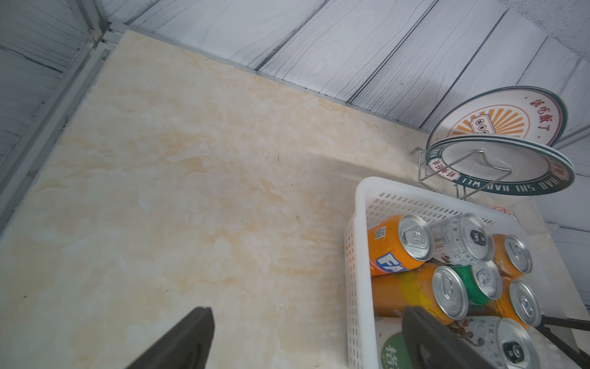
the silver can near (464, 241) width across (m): 0.07
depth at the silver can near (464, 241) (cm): 23
